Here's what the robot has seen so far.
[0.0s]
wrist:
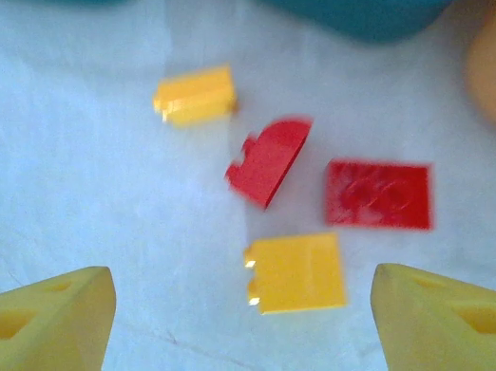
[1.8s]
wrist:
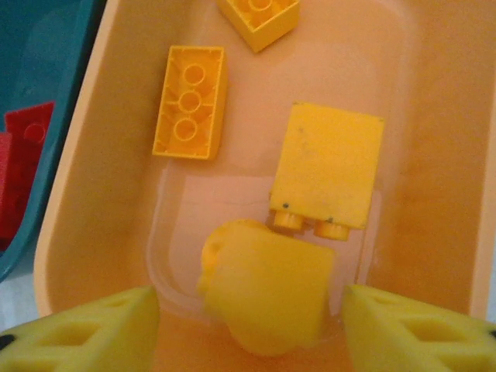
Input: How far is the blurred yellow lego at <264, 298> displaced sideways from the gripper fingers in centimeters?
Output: 0.6 centimeters to the right
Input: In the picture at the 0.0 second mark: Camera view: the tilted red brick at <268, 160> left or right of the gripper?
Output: right
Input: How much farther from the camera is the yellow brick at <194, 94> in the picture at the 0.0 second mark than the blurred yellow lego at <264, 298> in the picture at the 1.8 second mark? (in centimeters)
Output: 7.8 centimeters
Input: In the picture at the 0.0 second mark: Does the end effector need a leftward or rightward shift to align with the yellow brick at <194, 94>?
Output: left
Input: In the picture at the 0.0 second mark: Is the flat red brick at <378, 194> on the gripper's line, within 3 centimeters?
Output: no
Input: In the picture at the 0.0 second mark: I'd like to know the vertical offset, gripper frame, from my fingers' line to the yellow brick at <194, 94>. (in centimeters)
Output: 1.2 centimeters up
